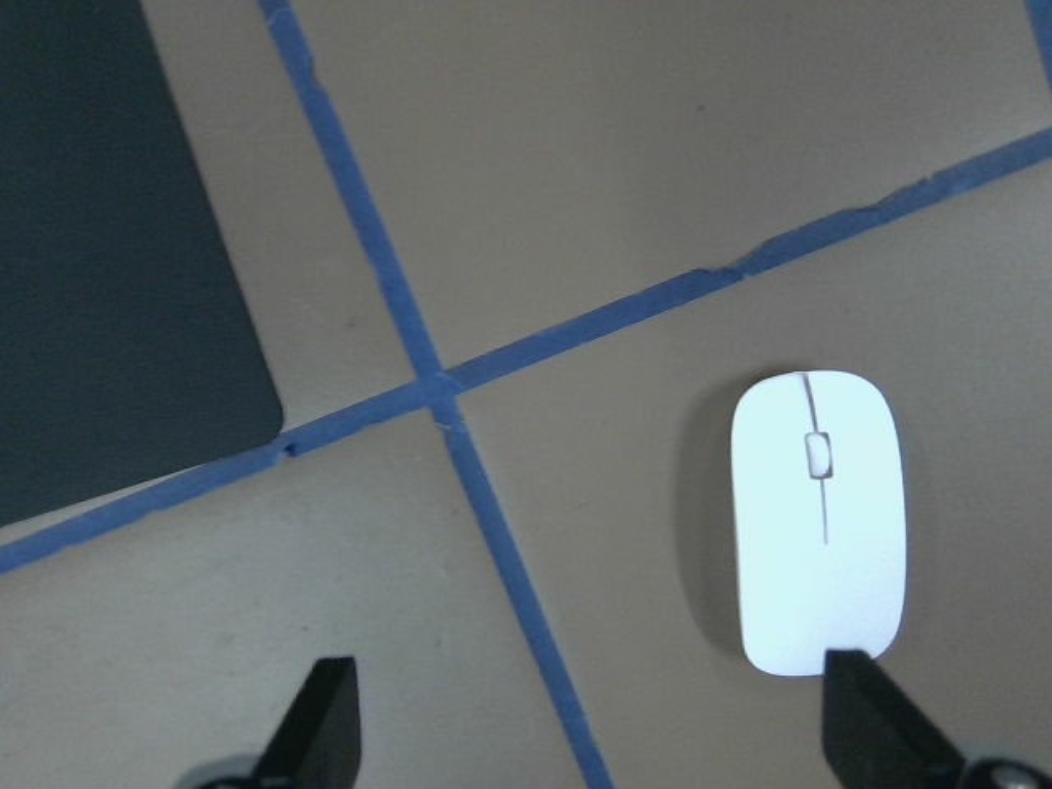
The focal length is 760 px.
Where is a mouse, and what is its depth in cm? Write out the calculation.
Location: (817, 520)
Edges: (735, 528), (904, 518)
Span in pixels = √((904 - 735)² + (528 - 518)²) = 169 px
True span ≈ 5.7 cm
Depth = focal length · true span / span in pixels = 760 · 5.7 / 169 = 25.6 cm
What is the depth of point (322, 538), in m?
0.281
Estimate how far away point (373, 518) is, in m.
0.280
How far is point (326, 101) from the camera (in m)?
0.258
